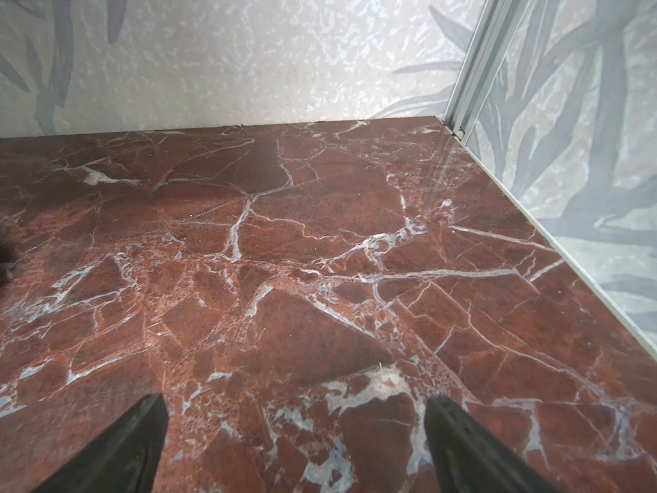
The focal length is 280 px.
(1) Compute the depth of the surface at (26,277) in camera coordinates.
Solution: 19.3 centimetres from the camera.
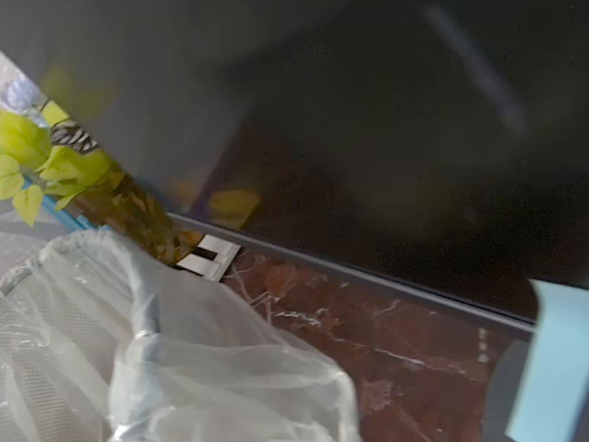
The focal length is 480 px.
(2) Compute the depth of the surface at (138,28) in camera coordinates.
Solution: 18.8 centimetres from the camera.
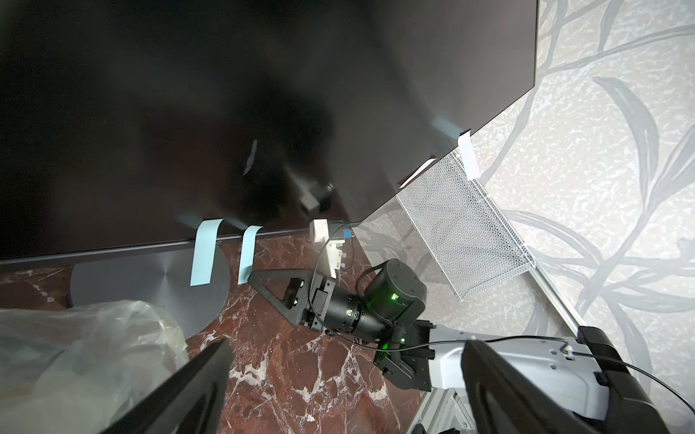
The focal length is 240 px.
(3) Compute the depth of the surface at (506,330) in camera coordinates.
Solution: 64.6 centimetres from the camera.
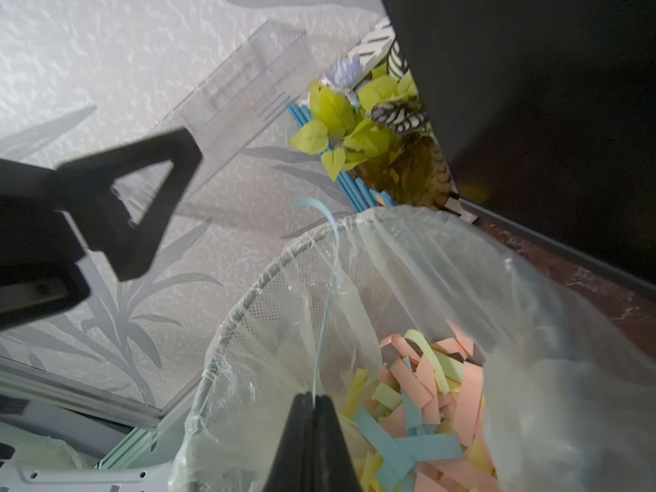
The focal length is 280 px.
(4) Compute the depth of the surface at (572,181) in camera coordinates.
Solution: 17.2 centimetres from the camera.
